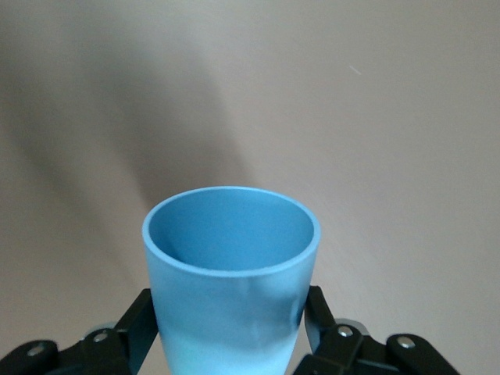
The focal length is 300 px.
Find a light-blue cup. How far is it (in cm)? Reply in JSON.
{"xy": [231, 250], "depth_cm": 18.6}
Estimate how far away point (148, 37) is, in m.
0.272
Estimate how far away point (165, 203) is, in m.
0.157
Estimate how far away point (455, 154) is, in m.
0.290
